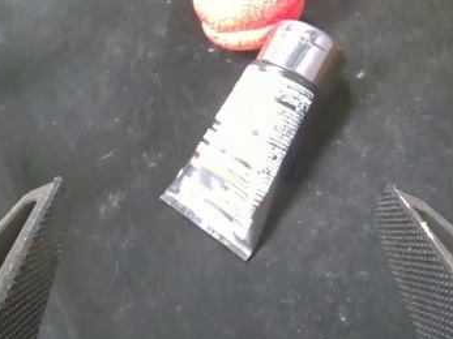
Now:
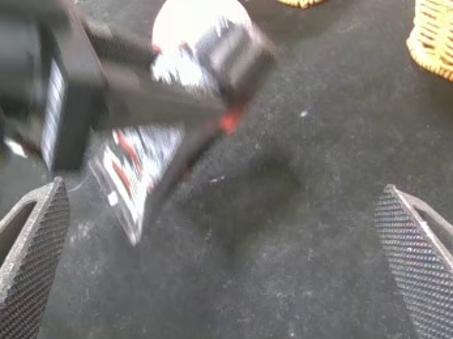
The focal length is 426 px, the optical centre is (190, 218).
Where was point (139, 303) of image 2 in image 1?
[172, 279]
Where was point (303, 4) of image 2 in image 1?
out of view
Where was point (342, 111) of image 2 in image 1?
[406, 70]
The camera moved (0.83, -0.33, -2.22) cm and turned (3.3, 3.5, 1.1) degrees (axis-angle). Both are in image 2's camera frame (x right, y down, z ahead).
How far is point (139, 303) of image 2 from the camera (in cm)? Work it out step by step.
In image 1: (172, 279)
Lens distortion: small
Without the rotation = (172, 279) rotated by (-3.3, -3.5, -1.1) degrees = (147, 305)
Disparity in x = 147 - 139 = 8 px, too small to triangulate
Estimated depth ~ 28.1 cm
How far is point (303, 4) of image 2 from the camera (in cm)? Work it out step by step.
In image 1: out of view, so can't triangulate
Estimated depth ~ 32.6 cm
